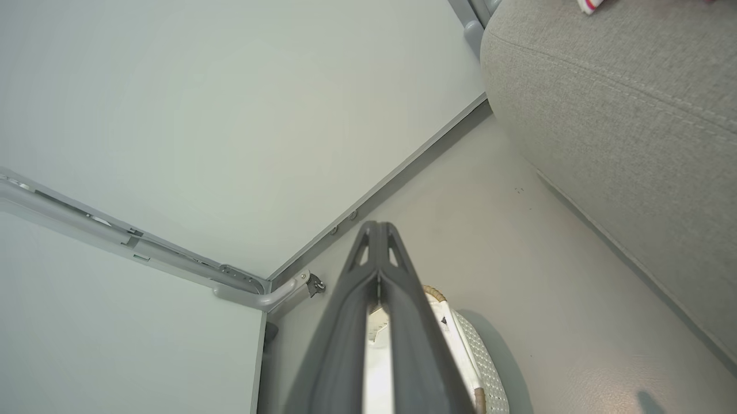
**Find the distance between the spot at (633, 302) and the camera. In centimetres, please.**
36.8 centimetres

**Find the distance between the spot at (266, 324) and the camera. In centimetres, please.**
92.9 centimetres

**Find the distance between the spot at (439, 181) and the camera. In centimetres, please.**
75.6 centimetres

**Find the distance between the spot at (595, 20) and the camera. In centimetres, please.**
22.0 centimetres

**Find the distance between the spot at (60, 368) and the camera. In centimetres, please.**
47.8 centimetres

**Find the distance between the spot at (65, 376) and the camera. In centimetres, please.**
47.9 centimetres

